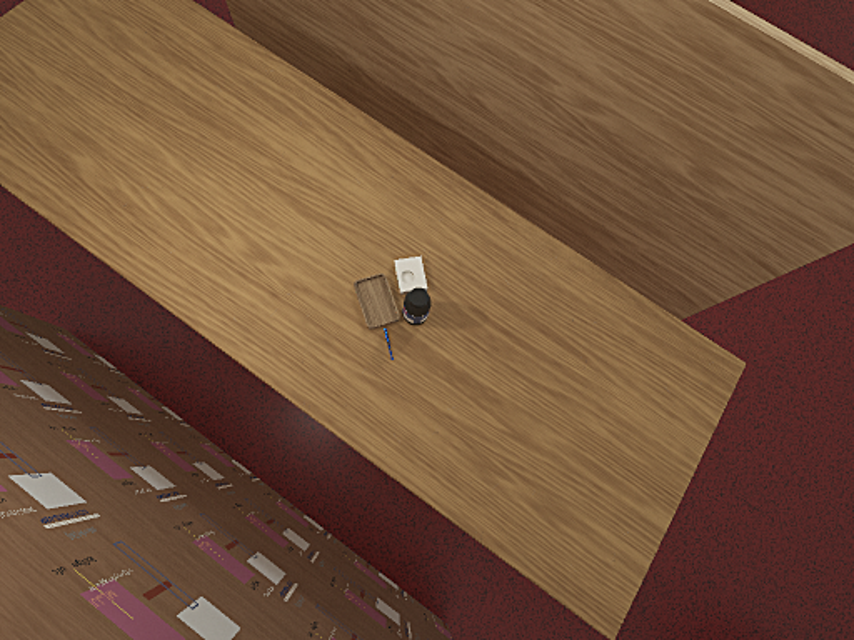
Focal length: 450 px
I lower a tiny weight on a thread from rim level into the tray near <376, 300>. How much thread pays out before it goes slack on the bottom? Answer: 0.3 inches.
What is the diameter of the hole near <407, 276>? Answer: 0.9 inches.
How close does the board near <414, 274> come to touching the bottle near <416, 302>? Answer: 0.6 inches.
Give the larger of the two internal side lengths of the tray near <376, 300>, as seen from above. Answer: 3.3 inches.
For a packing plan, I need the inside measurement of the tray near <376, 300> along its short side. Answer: 2.0 inches.
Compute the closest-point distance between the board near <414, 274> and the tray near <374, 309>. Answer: 0.6 inches.
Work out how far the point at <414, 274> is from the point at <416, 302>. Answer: 4.2 inches.
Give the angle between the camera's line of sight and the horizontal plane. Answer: 73°.
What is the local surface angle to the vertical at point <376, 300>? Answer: 90°.
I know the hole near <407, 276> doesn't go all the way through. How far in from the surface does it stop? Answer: 0.3 inches.
